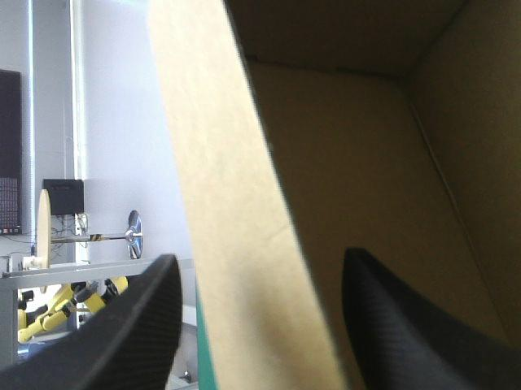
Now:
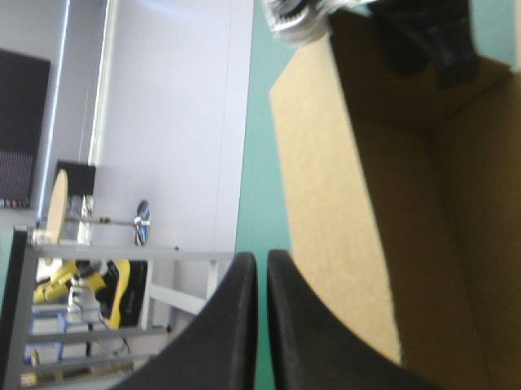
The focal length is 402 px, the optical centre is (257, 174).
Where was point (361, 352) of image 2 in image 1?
on the gripper
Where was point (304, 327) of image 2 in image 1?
on the gripper
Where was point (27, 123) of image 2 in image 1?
[5, 143]
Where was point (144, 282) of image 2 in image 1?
hidden
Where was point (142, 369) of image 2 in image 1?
on the gripper
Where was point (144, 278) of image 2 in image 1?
hidden
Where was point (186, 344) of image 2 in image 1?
on the gripper
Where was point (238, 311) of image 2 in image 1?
on the gripper
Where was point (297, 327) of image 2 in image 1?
on the gripper
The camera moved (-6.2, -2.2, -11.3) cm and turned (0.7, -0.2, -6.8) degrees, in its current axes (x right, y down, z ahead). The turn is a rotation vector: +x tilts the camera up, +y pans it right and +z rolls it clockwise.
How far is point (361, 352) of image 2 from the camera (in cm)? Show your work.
Match in image 1: it moves with the camera, so can't triangulate
Estimated depth ≈ 6.8 cm
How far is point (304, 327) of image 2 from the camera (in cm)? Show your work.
Match in image 1: it moves with the camera, so can't triangulate
Estimated depth ≈ 7.7 cm
